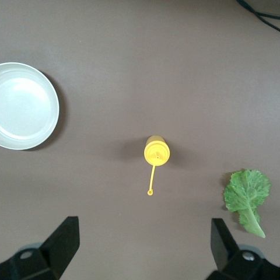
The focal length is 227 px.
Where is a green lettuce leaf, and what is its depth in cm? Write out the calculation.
Location: (247, 195)
Opposite edges: (243, 226), (249, 169)
Apparent size = √((249 − 243)² + (226 − 169)²) = 57 px
Actual size ≈ 14.5 cm
Depth = focal length × actual size / apparent size = 227 × 14.5 / 57 = 57.7 cm
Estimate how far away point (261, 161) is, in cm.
57.2
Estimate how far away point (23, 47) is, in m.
0.525
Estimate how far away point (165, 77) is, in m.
0.542
